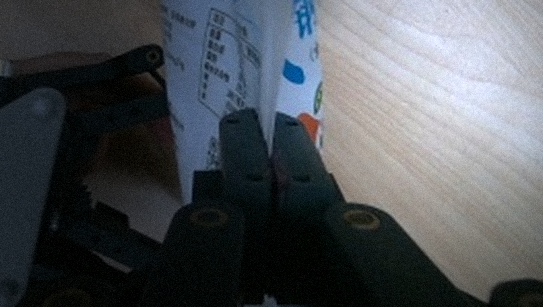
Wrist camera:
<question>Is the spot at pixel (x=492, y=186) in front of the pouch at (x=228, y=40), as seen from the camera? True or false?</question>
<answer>false</answer>
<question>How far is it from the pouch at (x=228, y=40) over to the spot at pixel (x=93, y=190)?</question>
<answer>18.9 centimetres</answer>
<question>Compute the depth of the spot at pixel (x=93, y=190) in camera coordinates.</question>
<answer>28.2 centimetres</answer>
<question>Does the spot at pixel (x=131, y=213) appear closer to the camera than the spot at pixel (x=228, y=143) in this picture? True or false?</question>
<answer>false</answer>
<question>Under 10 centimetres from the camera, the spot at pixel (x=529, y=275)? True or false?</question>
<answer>false</answer>
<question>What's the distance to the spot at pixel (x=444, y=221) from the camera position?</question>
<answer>28.8 centimetres</answer>
